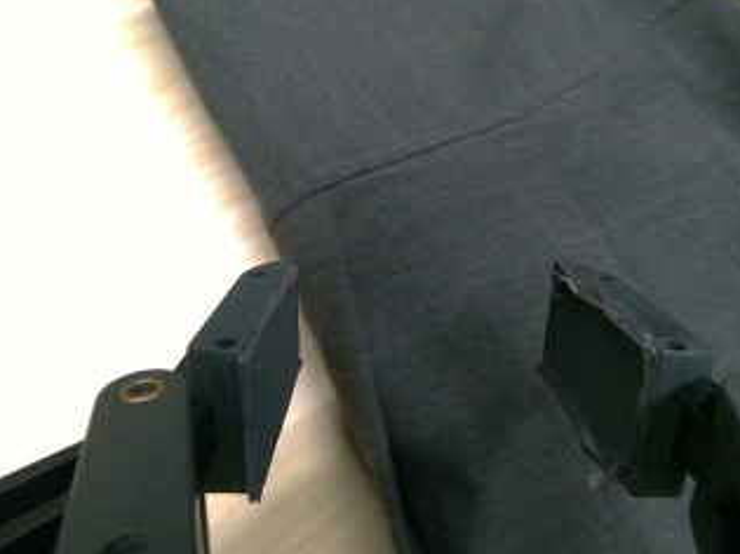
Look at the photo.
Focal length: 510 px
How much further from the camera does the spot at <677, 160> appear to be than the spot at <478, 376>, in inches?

That's about 2.5 in.

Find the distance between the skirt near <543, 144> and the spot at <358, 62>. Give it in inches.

Estimated: 2.8 in.

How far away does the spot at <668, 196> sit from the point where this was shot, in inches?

Maybe 6.5 in.

